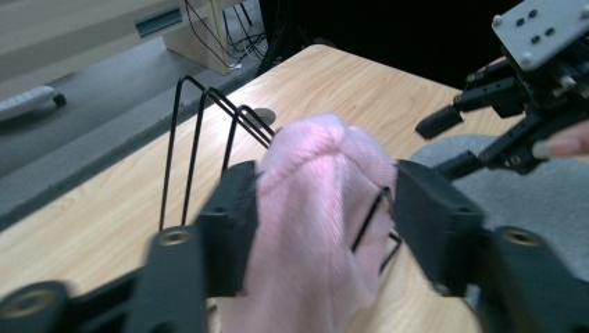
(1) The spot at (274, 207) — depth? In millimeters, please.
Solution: Approx. 126 millimeters.
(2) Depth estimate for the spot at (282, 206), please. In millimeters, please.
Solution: Approx. 124 millimeters.
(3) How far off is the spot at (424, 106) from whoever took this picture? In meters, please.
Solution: Approx. 0.459 meters.
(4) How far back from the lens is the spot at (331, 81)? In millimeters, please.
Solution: Approx. 518 millimeters.
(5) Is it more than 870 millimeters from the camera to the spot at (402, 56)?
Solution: Yes.
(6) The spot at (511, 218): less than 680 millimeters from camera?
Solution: Yes.
